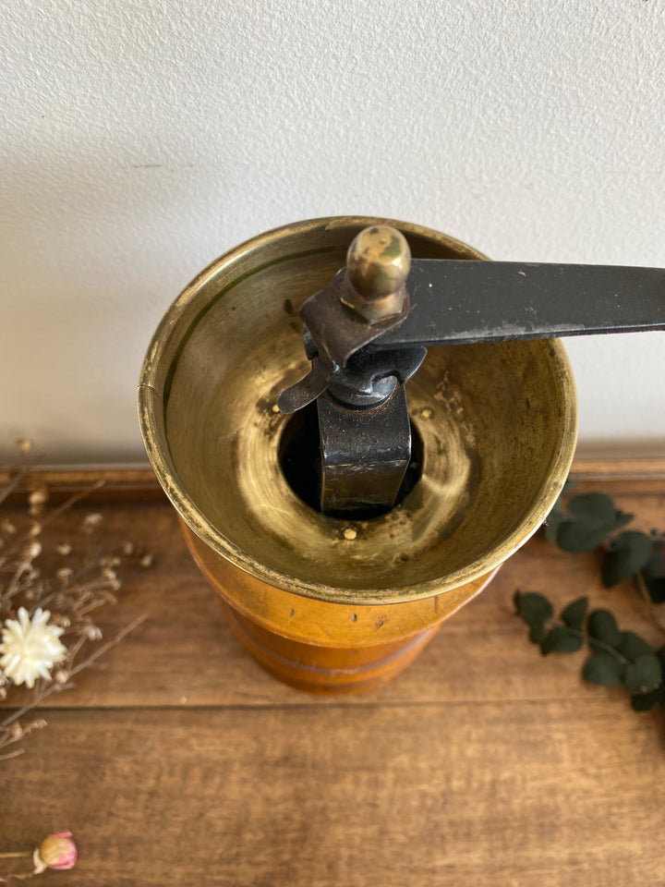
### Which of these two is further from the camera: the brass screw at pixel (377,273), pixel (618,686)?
pixel (618,686)

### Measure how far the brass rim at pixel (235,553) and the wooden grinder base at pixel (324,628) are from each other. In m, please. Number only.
0.055

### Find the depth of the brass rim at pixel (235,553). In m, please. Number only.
0.180

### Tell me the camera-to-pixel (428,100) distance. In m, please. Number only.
0.223

